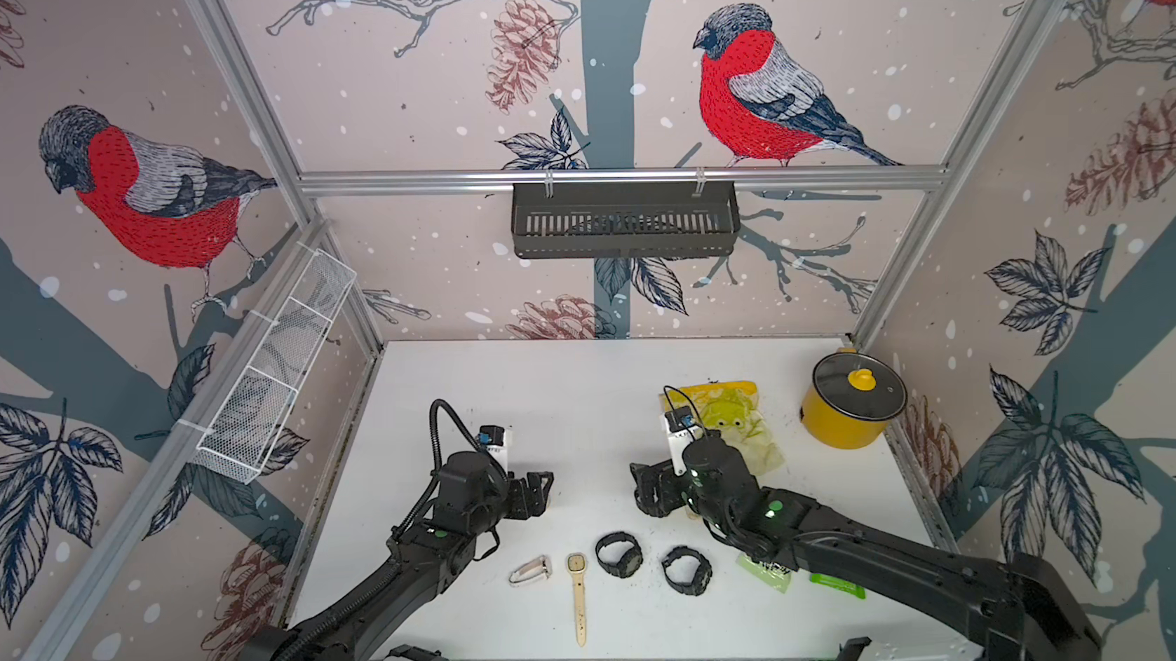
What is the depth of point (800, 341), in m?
1.23
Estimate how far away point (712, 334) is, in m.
1.27
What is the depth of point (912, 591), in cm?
48.0
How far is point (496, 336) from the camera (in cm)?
127.1
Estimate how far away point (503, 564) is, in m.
0.89
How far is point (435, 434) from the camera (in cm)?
66.5
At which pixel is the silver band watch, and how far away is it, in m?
(538, 568), 0.879 m
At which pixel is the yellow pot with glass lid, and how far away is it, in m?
(850, 399), 0.972 m
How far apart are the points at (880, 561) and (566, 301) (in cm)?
86.1
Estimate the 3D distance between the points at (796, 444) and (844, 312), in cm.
39.1
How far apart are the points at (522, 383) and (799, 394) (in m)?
0.61
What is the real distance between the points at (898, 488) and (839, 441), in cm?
13.4
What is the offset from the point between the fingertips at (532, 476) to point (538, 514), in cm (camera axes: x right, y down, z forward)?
1.9, 4.2, -9.0
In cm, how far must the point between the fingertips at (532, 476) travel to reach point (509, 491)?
10.4
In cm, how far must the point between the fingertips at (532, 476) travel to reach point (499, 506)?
13.2
